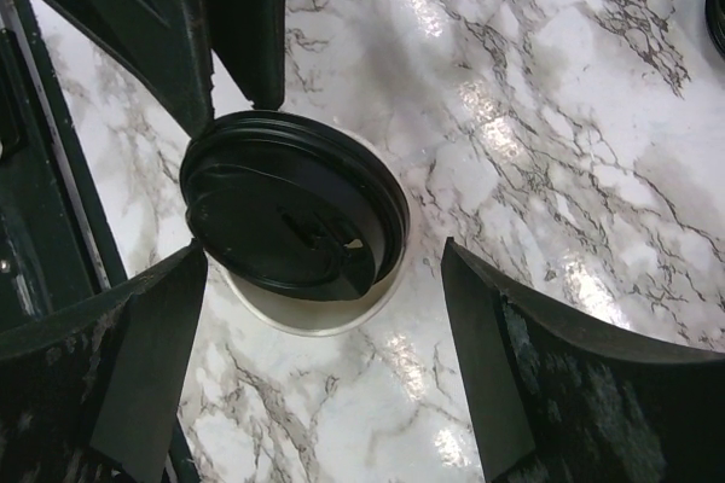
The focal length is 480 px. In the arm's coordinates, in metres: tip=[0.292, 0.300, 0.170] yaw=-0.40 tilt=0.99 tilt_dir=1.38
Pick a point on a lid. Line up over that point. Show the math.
Lid: at (296, 208)
Where the gripper would land: (339, 256)
Offset right in the picture: about -0.011 m
Offset up in the picture: about 0.016 m
Picture right, in the arm's axes = (cos(yaw), sin(yaw)) = (cos(-0.40), sin(-0.40)) = (0.921, -0.389)
Picture up, in the arm's axes = (-sin(yaw), cos(yaw)) = (0.389, 0.921)
Move = offset right * picture right + offset up * picture up = -0.011 * (0.921, -0.389) + 0.016 * (0.389, 0.921) = (-0.004, 0.019) m
Goal = tip + move = (0.292, 0.300) + (-0.004, 0.019) = (0.288, 0.319) m
Length of the move = sqrt((-0.004)^2 + 0.019^2) = 0.019 m
Lined up before moving (within 0.02 m)? 0.019 < 0.02, so yes
